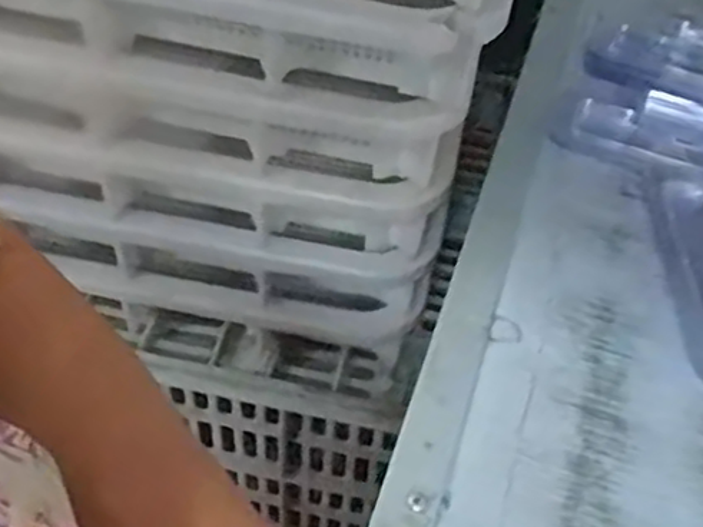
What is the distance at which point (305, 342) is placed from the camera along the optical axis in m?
0.664

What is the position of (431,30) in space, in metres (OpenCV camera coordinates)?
(0.039, -0.113, 0.407)

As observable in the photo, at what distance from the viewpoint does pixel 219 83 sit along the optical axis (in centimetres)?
47.4

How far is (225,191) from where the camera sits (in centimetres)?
52.0

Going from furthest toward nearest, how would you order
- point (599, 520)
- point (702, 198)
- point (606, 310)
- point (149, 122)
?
point (149, 122) → point (702, 198) → point (606, 310) → point (599, 520)

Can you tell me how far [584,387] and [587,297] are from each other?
5.4 centimetres

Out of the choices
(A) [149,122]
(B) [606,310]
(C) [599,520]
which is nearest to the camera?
(C) [599,520]

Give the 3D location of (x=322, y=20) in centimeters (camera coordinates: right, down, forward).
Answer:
(-1.4, -11.9, 41.2)

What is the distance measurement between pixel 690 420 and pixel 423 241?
0.222 metres

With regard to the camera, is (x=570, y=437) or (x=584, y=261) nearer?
(x=570, y=437)

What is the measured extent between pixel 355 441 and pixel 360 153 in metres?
0.263

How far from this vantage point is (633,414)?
0.377 metres

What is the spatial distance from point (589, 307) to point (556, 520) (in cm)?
11.6

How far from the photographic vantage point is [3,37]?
0.489 metres

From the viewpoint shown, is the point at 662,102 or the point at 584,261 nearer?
the point at 584,261

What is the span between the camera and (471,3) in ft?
1.386

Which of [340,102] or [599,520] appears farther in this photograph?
[340,102]

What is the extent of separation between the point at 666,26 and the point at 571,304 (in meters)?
0.239

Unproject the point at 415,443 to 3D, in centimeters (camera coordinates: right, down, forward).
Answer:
(2.8, 7.8, 36.2)

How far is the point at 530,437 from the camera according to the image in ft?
1.203

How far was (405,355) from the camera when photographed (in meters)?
0.664

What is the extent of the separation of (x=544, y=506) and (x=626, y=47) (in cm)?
31.1

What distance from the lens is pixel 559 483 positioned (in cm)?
35.3
